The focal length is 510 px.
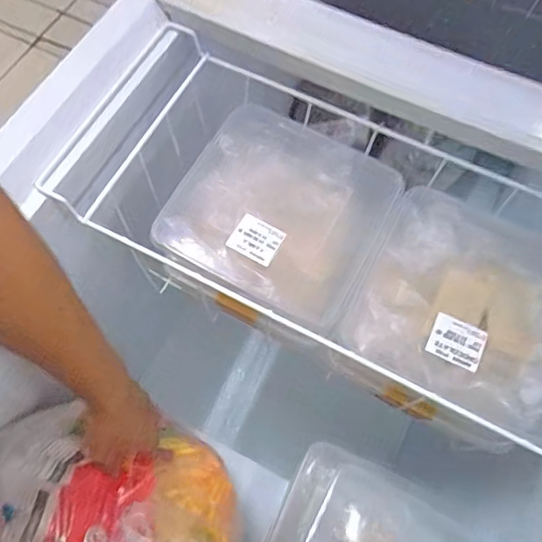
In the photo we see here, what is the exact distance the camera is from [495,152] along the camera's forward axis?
49.8 cm

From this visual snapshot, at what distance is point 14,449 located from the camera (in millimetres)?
482

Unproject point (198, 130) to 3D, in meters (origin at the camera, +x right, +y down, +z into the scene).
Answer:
(-0.080, -0.152, 0.555)

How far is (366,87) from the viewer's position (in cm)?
50.5

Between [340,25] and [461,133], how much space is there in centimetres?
16.0

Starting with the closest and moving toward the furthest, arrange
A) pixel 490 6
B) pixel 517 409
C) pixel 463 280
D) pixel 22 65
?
pixel 517 409 → pixel 463 280 → pixel 490 6 → pixel 22 65

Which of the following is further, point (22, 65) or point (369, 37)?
point (22, 65)

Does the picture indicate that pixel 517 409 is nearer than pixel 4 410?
Yes

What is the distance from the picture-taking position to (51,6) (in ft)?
5.242

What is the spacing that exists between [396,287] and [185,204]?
22.0 centimetres

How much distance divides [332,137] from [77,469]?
0.438 m

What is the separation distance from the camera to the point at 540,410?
0.443 meters

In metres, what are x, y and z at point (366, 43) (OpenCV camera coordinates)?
(0.093, -0.225, 0.523)

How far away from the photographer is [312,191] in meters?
0.522

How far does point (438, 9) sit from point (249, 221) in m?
0.642

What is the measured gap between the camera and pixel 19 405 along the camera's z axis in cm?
49.5

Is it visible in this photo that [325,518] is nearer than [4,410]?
No

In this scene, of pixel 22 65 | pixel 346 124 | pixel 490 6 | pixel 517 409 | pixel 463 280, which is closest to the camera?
pixel 517 409

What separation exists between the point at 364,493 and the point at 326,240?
286 millimetres

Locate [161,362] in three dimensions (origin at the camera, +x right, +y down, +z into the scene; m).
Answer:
(-0.234, 0.194, 1.065)

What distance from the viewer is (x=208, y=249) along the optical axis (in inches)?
19.26

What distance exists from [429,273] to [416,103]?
0.163 meters

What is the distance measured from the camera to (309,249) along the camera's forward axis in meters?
0.497
